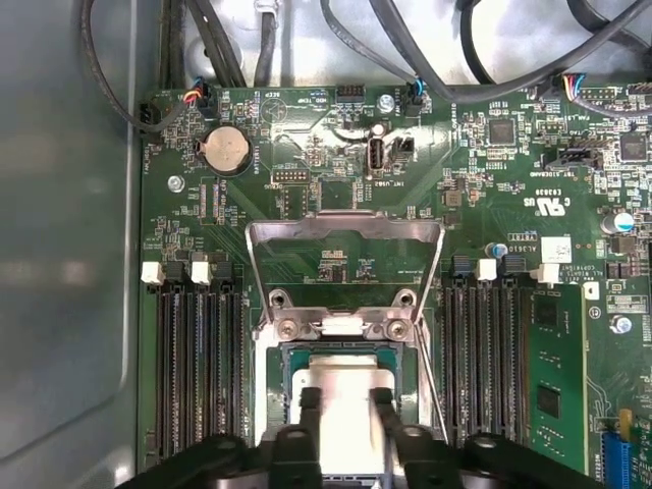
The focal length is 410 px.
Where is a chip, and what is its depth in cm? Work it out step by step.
Location: (548, 399)
Endpoints: (549, 388), (549, 415)
Apparent span = 415 - 388 = 27 px
Actual span ~ 1.0 cm
Distance from the camera = focal length * actual span / apparent span = 410 * 1.0 / 27 = 15.2 cm
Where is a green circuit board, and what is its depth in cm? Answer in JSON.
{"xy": [522, 172], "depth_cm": 17.8}
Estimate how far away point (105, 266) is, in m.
0.158
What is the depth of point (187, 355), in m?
0.175
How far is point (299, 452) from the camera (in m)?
0.100
